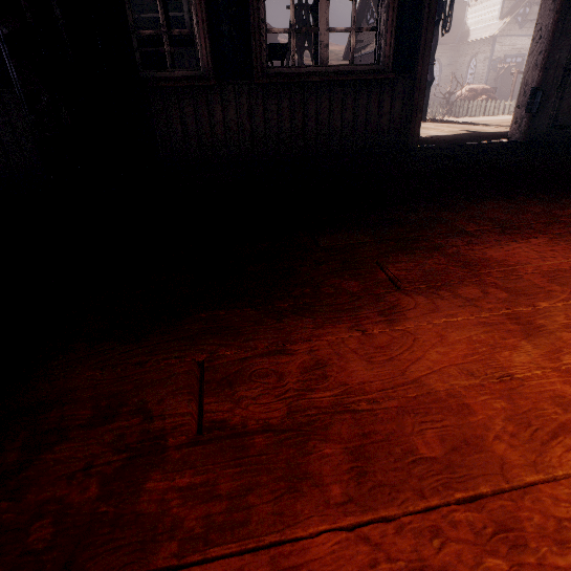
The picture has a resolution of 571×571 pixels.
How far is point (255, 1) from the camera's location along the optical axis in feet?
10.4

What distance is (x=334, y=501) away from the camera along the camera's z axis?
65 centimetres

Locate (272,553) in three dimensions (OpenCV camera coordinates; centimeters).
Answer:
(-2, 44, 58)

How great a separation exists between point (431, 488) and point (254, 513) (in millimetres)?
336

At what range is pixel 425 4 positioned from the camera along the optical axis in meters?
3.45

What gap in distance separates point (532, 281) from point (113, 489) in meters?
1.49

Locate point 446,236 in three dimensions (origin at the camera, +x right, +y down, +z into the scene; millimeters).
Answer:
(831, -257, 1714)

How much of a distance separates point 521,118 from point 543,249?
4.09 metres

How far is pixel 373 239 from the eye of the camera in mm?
1715

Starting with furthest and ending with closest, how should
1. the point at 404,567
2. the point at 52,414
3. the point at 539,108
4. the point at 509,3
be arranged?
the point at 509,3
the point at 539,108
the point at 52,414
the point at 404,567

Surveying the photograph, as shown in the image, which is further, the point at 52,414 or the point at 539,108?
the point at 539,108

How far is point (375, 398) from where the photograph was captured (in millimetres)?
845

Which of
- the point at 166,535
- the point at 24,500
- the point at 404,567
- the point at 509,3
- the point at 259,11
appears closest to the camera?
the point at 404,567

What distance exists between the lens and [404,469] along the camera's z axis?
69cm

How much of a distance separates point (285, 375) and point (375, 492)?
0.35 m

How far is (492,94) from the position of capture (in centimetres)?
1834

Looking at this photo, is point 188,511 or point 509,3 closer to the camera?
point 188,511

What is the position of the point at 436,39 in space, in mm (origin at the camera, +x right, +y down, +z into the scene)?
(3202, -5221, 6839)

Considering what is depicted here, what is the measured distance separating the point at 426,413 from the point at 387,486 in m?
0.21

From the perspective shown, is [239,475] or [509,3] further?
[509,3]

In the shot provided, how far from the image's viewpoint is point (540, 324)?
1070 millimetres

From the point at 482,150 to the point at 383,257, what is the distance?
132 inches

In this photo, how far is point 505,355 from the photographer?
956mm
